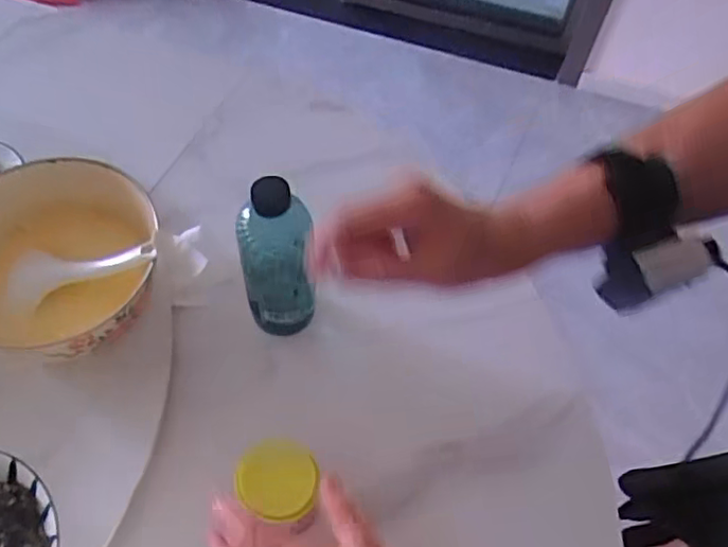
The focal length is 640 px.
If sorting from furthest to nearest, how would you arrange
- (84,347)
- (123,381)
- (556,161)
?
(556,161) → (123,381) → (84,347)

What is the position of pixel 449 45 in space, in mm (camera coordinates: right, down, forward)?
(261, -722, 2146)

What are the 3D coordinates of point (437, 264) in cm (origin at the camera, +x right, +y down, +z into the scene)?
(4.2, -0.4, 39.4)

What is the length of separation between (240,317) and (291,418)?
0.120m

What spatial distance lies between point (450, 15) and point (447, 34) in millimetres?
113

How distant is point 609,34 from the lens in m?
1.863

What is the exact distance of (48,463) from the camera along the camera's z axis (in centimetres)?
51.9

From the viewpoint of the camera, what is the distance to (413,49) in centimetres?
215.4

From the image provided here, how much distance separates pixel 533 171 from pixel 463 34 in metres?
0.576

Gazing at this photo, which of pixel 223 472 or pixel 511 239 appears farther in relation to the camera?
pixel 223 472

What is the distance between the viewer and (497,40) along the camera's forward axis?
2140 mm

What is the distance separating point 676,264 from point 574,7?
1.650 m

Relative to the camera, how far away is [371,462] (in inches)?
22.29

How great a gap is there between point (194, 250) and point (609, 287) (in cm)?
40.1

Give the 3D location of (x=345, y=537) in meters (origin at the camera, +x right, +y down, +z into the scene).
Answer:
(-0.013, 0.177, 0.415)

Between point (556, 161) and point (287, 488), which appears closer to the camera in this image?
point (287, 488)

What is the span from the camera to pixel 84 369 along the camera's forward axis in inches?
22.49

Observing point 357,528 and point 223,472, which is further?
point 223,472

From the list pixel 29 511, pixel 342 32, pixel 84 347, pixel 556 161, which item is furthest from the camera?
pixel 342 32

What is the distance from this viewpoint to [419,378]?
596 mm

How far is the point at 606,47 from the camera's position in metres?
1.897

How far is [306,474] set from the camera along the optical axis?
481 mm

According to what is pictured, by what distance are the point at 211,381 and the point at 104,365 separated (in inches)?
4.09
